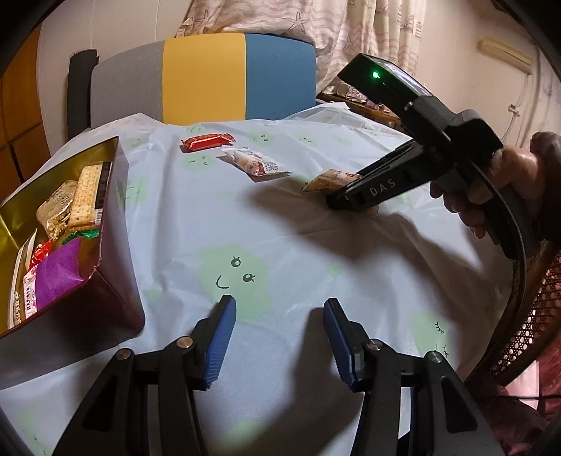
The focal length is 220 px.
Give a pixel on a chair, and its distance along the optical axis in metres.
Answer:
[210, 81], 0.697 metres

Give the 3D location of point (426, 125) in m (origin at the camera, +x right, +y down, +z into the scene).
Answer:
(0.089, -0.072, 0.093)

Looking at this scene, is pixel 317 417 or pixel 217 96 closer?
pixel 317 417

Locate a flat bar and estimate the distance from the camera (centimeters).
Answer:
(207, 141), 28.1 centimeters

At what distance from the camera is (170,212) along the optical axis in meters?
0.180

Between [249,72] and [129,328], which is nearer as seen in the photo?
[129,328]

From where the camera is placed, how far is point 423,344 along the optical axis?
112 mm

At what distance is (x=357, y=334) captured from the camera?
8.2 centimetres

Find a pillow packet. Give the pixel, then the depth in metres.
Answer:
(256, 164), 0.235 metres

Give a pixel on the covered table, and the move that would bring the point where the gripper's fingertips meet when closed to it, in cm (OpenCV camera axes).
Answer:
[281,218], offset (0.2, -5.8, 5.8)

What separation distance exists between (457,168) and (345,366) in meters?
0.129

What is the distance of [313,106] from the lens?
92.7 centimetres

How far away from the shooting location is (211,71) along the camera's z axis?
2.195 feet

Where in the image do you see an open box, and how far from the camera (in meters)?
[105,267], 0.073 meters

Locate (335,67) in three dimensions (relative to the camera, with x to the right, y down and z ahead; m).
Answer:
(0.353, -1.098, 0.965)

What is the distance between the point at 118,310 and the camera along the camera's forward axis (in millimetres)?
82

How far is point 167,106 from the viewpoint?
69.2 cm

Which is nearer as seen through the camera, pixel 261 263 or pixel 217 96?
pixel 261 263

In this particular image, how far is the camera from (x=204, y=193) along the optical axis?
20.3cm

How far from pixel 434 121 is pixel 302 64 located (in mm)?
1068

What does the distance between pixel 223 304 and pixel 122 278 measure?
0.060 meters

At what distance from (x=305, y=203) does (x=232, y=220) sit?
0.074 metres
